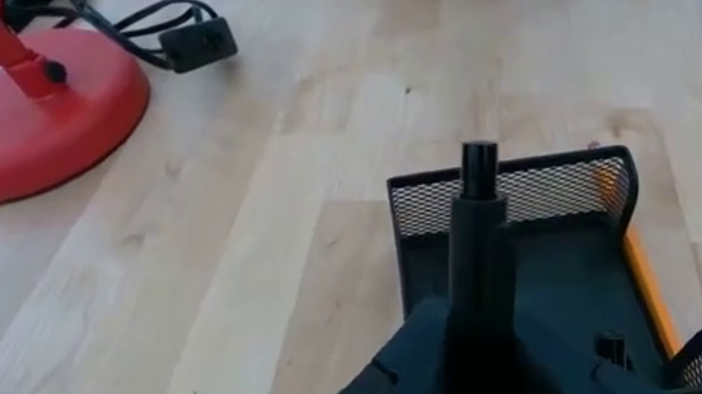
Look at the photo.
### How much do I need to move up or down, in my own frame, to center the gripper on the dark pen near x=473, y=240 in mm?
Moving 25 millimetres up aligns it.

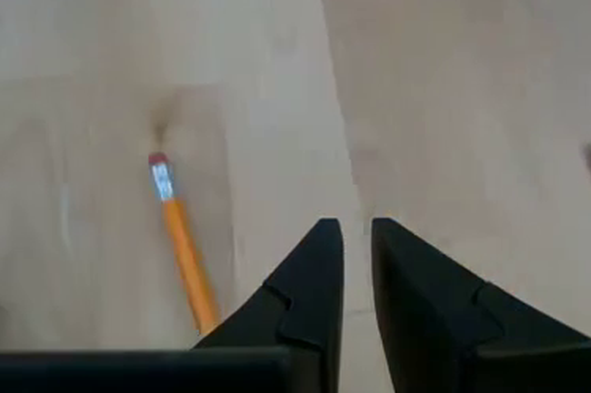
### How much do I need to move up or down, in my own frame, to center the gripper on the orange pencil near x=182, y=243 in mm?
Moving 38 millimetres down aligns it.

